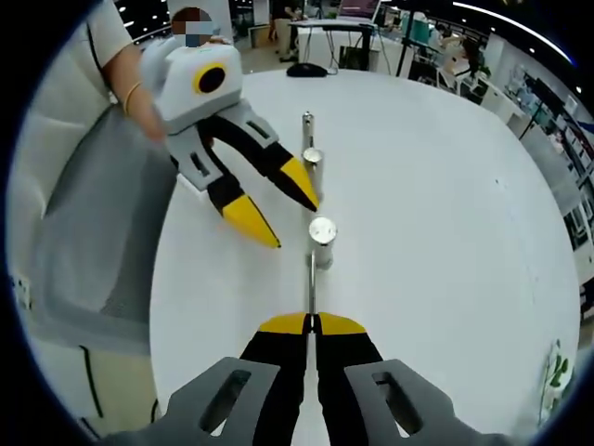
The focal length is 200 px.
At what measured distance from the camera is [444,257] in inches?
7.35

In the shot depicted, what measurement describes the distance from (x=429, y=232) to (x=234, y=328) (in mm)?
235

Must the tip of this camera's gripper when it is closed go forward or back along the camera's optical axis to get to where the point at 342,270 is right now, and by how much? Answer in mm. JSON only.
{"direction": "forward", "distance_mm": 59}

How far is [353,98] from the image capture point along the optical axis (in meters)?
0.35

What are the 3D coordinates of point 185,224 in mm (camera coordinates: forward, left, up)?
(209, 149, 3)

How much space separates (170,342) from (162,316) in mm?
30

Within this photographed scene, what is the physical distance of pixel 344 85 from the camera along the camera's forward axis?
0.40m

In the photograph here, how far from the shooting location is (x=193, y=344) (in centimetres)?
14.6

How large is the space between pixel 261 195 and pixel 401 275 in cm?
17.9

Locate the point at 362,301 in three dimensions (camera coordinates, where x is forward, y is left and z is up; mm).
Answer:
(170, -52, -70)

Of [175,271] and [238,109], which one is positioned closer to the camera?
[238,109]

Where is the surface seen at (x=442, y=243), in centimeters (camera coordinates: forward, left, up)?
(19.5, -16.3, -2.0)

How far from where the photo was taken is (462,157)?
0.909ft

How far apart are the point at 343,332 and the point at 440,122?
1.606 feet

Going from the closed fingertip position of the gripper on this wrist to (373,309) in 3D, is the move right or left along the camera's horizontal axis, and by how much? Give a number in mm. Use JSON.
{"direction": "right", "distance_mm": 59}

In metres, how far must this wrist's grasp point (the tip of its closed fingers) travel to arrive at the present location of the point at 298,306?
0.05

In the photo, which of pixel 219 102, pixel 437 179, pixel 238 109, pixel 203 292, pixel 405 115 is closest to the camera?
pixel 219 102

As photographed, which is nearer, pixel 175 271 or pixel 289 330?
pixel 289 330

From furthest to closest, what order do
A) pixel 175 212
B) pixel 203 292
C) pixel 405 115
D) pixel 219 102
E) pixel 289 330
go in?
pixel 405 115 > pixel 175 212 > pixel 203 292 > pixel 219 102 > pixel 289 330

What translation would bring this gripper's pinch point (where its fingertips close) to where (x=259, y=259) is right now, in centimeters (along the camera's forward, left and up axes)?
(6.4, 5.1, 2.9)

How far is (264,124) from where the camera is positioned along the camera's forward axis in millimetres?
158

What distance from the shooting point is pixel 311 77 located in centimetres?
42.0

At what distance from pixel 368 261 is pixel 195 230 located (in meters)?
0.20

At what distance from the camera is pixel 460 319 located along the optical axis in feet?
0.50

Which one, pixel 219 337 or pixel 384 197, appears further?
pixel 384 197

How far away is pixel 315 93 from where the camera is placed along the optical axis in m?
0.36

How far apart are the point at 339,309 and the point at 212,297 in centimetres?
12.3
